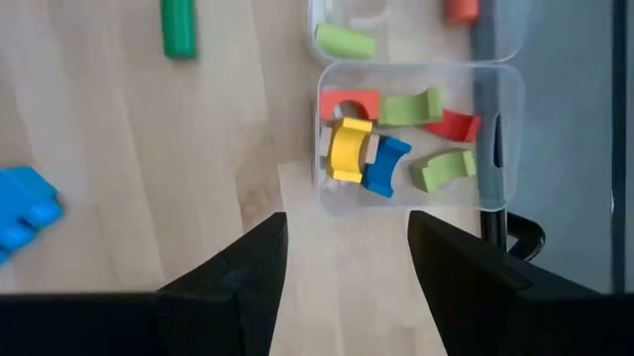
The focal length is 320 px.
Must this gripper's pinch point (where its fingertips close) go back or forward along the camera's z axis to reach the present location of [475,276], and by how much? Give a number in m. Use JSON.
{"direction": "back", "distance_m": 0.040}

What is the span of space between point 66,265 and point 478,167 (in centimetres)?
45.9

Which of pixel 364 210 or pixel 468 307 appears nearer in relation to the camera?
pixel 468 307

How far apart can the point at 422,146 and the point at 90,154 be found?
35.6cm

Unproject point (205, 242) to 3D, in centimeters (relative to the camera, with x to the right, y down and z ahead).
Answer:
(-12.4, 7.1, 35.8)

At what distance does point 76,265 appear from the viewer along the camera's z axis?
1.115 ft

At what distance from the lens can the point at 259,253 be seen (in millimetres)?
75

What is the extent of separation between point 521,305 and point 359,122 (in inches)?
10.42

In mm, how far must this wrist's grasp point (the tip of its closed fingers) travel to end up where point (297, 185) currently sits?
256

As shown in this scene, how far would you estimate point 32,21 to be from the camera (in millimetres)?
299

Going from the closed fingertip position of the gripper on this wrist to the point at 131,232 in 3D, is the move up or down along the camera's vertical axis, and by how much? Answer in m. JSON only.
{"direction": "down", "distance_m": 0.039}

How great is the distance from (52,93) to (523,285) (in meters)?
0.401

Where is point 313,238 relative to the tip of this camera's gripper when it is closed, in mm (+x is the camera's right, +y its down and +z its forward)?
(-15, 51, 267)

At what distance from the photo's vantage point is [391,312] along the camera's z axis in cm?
40.8

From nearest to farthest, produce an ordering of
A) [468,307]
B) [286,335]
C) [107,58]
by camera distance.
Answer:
1. [468,307]
2. [107,58]
3. [286,335]

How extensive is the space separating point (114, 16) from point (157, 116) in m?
0.100

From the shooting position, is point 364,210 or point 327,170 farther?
point 364,210

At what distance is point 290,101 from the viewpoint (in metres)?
0.347

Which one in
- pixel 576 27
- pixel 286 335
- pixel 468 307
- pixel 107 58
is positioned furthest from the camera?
pixel 576 27

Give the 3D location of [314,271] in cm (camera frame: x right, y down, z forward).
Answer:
(-0.3, 10.9, 38.3)

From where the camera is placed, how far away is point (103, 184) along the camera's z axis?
331 millimetres

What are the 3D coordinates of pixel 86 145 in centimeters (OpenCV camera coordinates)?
(-23.2, -3.4, 32.3)

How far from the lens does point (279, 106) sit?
0.346 m

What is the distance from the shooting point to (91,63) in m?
0.312

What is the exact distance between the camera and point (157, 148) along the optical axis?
0.334 meters

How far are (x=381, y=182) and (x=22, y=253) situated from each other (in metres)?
0.380

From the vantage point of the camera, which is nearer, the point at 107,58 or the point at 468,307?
the point at 468,307
